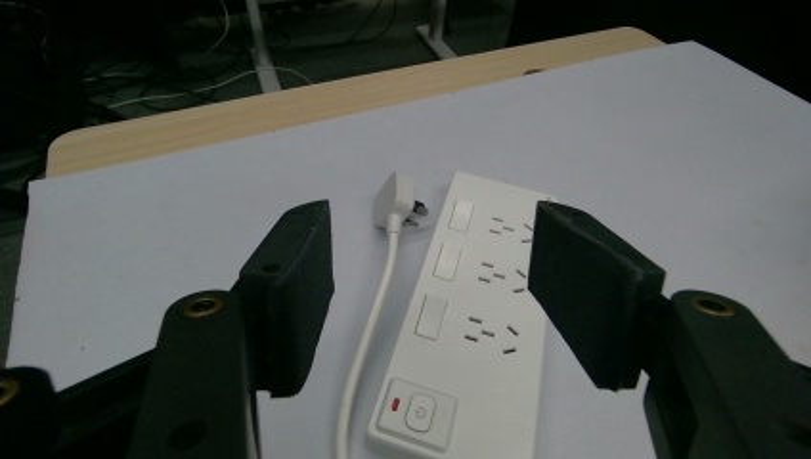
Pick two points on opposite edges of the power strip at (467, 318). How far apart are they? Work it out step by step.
Real size: about 8.6 cm
Opposite edges: (406, 313), (544, 325)
Size in the image = sqrt((544 - 406)^2 + (325 - 313)^2) = 139 px
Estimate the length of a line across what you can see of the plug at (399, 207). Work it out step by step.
Real size: about 3.6 cm
Opposite edges: (385, 229), (412, 189)
Size in the image = sqrt((412 - 385)^2 + (229 - 189)^2) = 48 px
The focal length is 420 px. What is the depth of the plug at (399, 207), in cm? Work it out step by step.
Distance = focal length * real size / size in the image = 420 * 3.6 / 48 = 31.5 cm
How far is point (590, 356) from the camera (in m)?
0.09
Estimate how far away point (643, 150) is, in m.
0.42
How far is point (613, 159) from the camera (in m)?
0.40
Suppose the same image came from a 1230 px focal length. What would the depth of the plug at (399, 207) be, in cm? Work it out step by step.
Distance = focal length * real size / size in the image = 1230 * 3.6 / 48 = 92.2 cm
